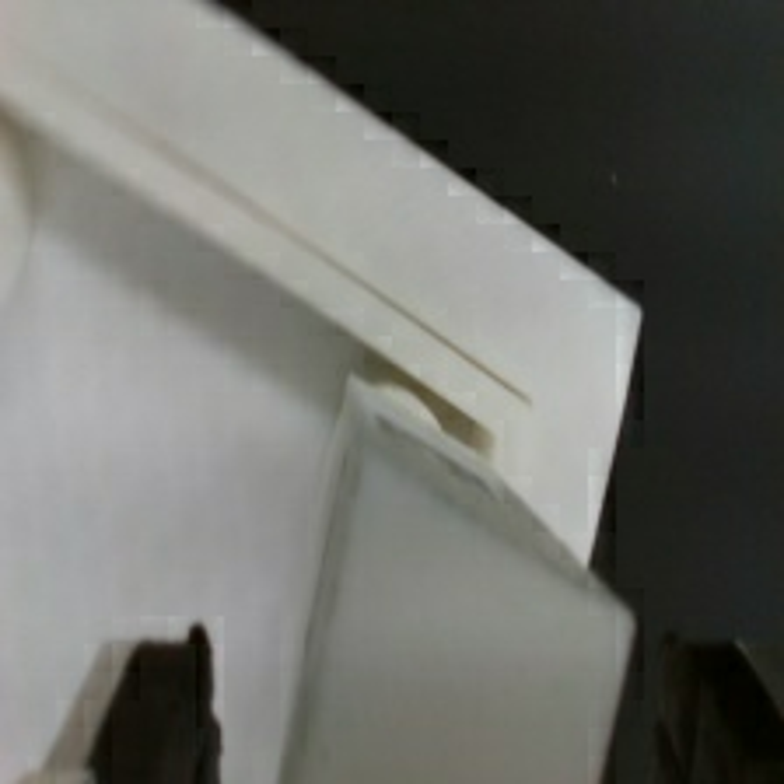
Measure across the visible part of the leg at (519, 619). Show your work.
Real size ~ 3.4 cm
Opposite edges: (319, 584), (632, 639)
Apparent size = sqrt((632 - 319)**2 + (639 - 584)**2) = 318 px
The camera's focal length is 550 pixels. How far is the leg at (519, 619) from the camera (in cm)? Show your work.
Distance = focal length * real size / apparent size = 550 * 3.4 / 318 = 5.9 cm
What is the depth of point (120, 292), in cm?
14.5
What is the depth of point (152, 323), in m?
0.145
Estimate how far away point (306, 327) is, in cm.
14.8
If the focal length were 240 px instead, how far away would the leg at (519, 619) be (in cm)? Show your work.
Distance = focal length * real size / apparent size = 240 * 3.4 / 318 = 2.6 cm
